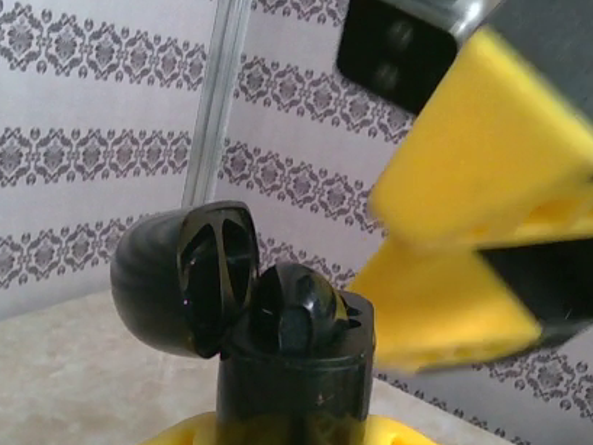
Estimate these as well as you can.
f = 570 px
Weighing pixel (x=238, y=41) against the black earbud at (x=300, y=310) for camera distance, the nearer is the black earbud at (x=300, y=310).
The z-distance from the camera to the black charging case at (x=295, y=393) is 7 cm.
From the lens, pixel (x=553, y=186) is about 10 cm away.
